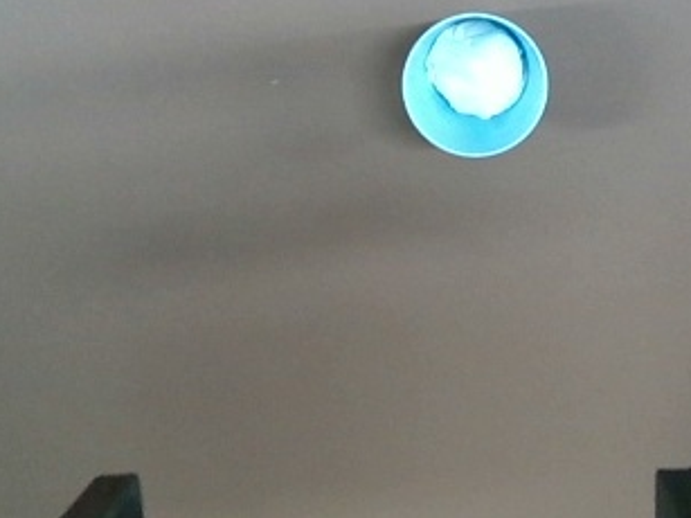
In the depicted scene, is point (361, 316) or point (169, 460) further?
point (169, 460)

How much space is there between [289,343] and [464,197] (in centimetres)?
15.8

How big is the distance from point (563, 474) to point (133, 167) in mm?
357

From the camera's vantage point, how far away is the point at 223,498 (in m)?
0.66

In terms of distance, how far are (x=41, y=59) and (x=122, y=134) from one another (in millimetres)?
67

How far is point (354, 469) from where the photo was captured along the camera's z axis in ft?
2.09

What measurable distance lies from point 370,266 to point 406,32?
0.508 feet

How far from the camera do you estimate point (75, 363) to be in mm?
642

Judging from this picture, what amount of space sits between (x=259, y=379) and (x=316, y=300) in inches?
2.85

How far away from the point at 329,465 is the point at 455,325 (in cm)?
14.1

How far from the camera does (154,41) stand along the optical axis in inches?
21.55

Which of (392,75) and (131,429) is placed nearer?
(392,75)

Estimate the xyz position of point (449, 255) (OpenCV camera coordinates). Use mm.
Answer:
(68, -2, 567)

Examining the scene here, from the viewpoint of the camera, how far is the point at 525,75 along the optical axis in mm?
497

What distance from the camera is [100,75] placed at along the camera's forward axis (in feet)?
1.84

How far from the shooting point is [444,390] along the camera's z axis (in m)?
0.60

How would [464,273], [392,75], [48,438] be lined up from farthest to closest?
[48,438] > [464,273] > [392,75]

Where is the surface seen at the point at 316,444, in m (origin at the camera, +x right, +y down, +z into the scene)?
(-0.018, 0.128, 0.633)

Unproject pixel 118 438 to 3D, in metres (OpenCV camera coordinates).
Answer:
(-0.158, 0.125, 0.658)

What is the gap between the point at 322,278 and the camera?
58.7 cm

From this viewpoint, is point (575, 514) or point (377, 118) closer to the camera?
point (377, 118)

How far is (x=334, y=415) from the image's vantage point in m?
0.62

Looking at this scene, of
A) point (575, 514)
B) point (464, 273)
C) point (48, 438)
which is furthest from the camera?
point (48, 438)
